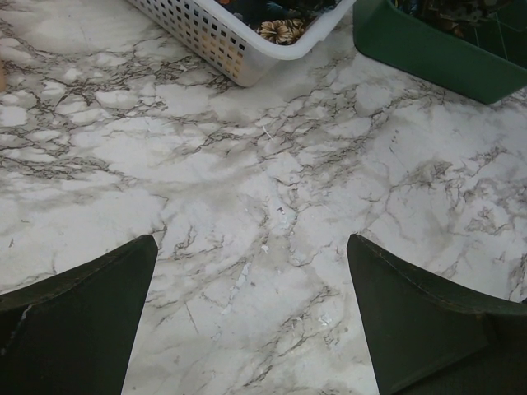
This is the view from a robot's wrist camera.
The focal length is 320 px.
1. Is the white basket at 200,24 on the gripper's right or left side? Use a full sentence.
Relative to the end effector, the white basket at 200,24 falls on the left.
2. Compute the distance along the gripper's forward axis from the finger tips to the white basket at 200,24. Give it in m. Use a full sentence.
Along the tool axis, the white basket at 200,24 sits beyond the tool tip by 0.251 m.
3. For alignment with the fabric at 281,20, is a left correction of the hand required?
No
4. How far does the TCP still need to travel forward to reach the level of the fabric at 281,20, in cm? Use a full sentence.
The axial distance from the jaws to the fabric at 281,20 is 23.7 cm.
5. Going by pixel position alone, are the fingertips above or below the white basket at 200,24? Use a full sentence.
In the picture, the fingertips are below the white basket at 200,24.
